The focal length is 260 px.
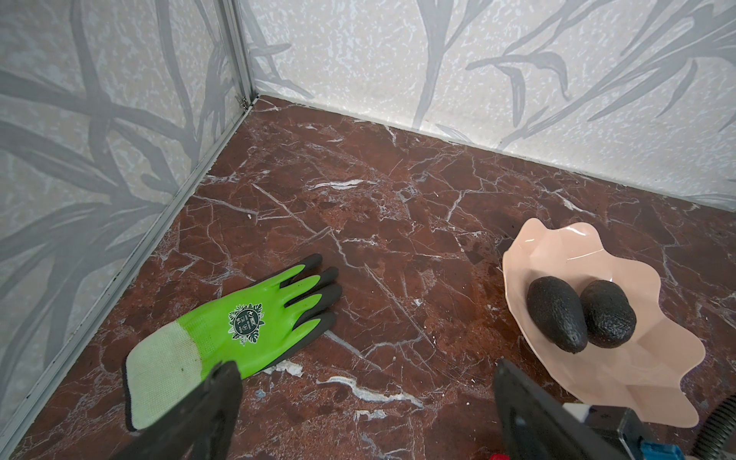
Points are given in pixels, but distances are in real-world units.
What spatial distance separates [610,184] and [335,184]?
1.998ft

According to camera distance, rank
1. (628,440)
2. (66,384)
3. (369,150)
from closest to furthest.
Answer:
(628,440)
(66,384)
(369,150)

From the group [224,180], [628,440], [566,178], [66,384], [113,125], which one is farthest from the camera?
[566,178]

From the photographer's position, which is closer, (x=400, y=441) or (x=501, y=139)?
(x=400, y=441)

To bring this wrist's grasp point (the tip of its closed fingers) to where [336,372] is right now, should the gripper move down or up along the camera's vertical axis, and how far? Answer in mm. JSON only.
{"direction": "down", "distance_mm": 109}

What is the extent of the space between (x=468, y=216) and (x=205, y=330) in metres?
0.425

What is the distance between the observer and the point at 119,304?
0.311 meters

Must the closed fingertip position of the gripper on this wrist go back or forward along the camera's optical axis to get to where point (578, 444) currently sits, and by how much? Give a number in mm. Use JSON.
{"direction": "back", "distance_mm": 36}

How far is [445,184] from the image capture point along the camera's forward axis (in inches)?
19.64

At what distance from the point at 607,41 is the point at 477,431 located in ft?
1.967

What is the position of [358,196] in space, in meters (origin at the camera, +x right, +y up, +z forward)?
(-0.013, 0.053, 0.453)

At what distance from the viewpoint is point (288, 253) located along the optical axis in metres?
0.378

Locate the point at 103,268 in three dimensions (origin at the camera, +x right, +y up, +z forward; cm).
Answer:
(-36.3, -5.1, 35.5)

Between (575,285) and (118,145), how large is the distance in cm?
68.6

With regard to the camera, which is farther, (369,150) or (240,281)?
(369,150)

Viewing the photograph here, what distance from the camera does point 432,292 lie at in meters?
0.380

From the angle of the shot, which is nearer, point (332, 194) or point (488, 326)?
point (488, 326)

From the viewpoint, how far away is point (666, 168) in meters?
0.581

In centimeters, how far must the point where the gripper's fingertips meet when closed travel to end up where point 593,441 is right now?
6.4

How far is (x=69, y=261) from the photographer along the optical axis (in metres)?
0.313

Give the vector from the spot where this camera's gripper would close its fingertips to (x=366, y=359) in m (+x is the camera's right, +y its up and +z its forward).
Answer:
(0.001, -0.101, 0.226)

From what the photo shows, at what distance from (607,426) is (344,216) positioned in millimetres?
353

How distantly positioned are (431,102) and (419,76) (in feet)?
0.195

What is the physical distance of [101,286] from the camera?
1.170 ft

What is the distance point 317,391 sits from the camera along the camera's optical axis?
0.295 metres

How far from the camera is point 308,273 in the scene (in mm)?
364

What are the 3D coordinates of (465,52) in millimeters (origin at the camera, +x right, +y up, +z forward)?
(184, 306, 478)
